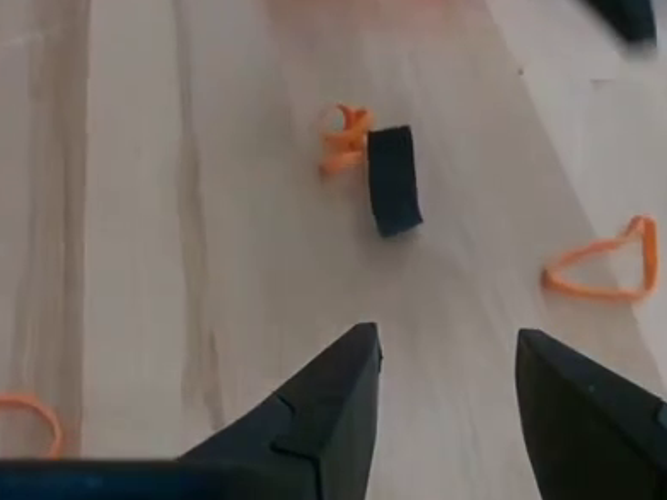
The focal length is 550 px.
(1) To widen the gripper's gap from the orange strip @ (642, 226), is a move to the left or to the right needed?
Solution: Left
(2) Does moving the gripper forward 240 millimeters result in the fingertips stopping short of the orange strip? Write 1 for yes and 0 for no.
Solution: 0
